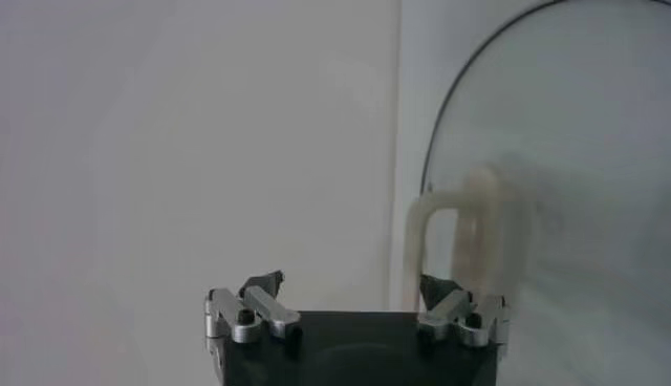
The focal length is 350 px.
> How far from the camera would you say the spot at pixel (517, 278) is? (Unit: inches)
7.9 in
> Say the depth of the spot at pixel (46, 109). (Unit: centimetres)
36.8 cm
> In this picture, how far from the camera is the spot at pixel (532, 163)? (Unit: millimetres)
187 mm
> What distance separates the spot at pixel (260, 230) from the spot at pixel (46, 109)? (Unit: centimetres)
26.5 cm
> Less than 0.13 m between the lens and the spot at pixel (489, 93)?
no
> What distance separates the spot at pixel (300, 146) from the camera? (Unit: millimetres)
417 mm
